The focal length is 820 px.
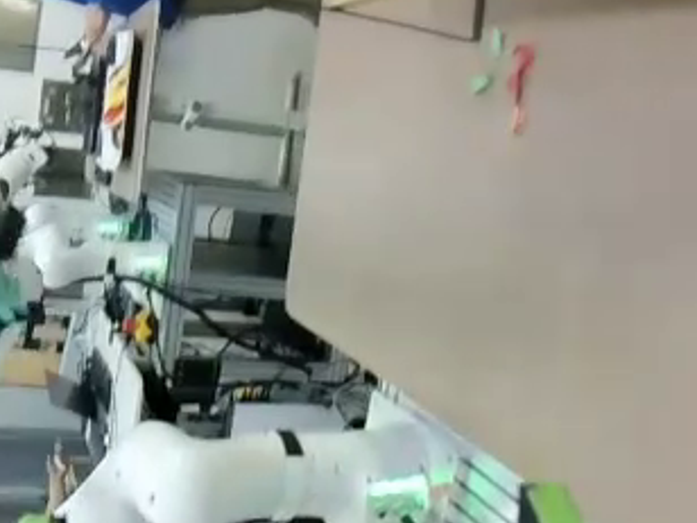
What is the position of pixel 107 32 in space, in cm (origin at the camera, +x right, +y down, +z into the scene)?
(-74.6, -73.6, 247.1)

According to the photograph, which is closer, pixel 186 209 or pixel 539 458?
pixel 539 458

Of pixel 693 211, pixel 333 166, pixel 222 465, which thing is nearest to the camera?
pixel 693 211

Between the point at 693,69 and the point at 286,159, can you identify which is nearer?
the point at 693,69

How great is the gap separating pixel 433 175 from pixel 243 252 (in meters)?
1.854

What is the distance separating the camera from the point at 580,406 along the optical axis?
62.4 centimetres

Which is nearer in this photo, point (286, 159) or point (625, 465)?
point (625, 465)

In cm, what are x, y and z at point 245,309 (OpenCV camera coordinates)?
(-31.0, 14.4, 248.1)

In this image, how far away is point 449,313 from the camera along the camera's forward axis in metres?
0.798

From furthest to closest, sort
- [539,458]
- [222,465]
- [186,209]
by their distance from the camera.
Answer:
[186,209] → [222,465] → [539,458]

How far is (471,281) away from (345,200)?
0.295 metres

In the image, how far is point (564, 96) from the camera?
657 mm

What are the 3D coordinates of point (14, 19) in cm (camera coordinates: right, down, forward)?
(-227.4, -172.5, 524.6)

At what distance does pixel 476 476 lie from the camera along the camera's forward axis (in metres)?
0.928

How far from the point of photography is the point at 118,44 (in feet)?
7.956

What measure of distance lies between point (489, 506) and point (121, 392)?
187.4 centimetres

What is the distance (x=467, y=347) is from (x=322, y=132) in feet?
1.417

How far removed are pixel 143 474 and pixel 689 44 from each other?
676 mm

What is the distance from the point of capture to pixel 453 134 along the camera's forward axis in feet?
2.647

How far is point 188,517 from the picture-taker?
837mm

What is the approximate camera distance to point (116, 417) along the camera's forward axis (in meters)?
2.549

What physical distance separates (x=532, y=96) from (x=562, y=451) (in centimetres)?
29.5

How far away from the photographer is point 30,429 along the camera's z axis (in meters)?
4.654
